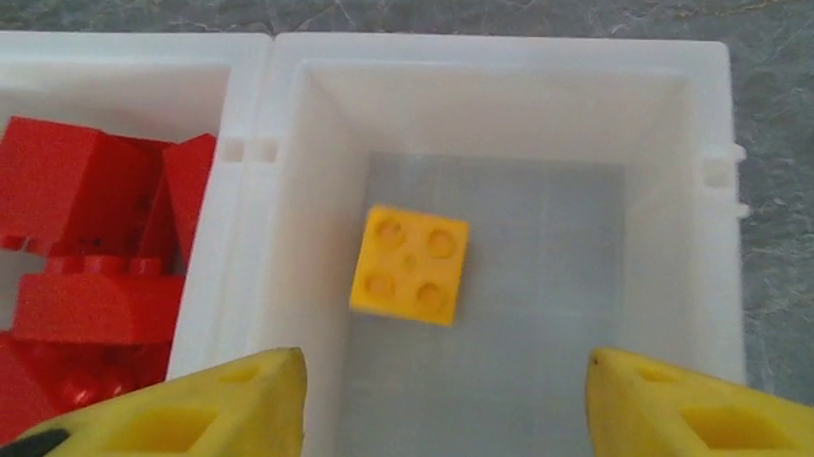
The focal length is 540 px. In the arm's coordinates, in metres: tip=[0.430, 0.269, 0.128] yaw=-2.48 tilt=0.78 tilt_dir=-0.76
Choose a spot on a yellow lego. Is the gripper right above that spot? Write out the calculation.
Yellow lego: at (408, 264)
Going straight down, the gripper lands at: (490, 359)
Error right in the picture ≈ -0.021 m
Error up in the picture ≈ 0.029 m
Picture right, in the arm's axes = (cos(yaw), sin(yaw)) = (cos(-2.48), sin(-2.48)) = (-0.789, -0.614)
Picture up, in the arm's axes = (-sin(yaw), cos(yaw)) = (0.614, -0.789)
Move = error right * picture right + error up * picture up = -0.021 * (-0.789, -0.614) + 0.029 * (0.614, -0.789) = (0.034, -0.010) m
Goal = tip + move = (0.430, 0.269) + (0.034, -0.010) = (0.464, 0.259) m
Length of the move = sqrt(0.034^2 + (-0.010)^2) = 0.035 m
Lined up (within 0.02 m)? 0.035 >= 0.02, so no
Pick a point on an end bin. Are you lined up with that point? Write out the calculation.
End bin: at (508, 67)
Going straight down, the gripper lands at: (490, 359)
Error right in the picture ≈ 0.013 m
Error up in the picture ≈ 0.074 m
Picture right, in the arm's axes = (cos(yaw), sin(yaw)) = (cos(-2.48), sin(-2.48)) = (-0.789, -0.614)
Picture up, in the arm's axes = (-sin(yaw), cos(yaw)) = (0.614, -0.789)
Move = error right * picture right + error up * picture up = 0.013 * (-0.789, -0.614) + 0.074 * (0.614, -0.789) = (0.035, -0.066) m
Goal = tip + move = (0.430, 0.269) + (0.035, -0.066) = (0.465, 0.203) m
Length of the move = sqrt(0.035^2 + (-0.066)^2) = 0.075 m
Lined up (within 0.02 m)? 0.075 >= 0.02, so no
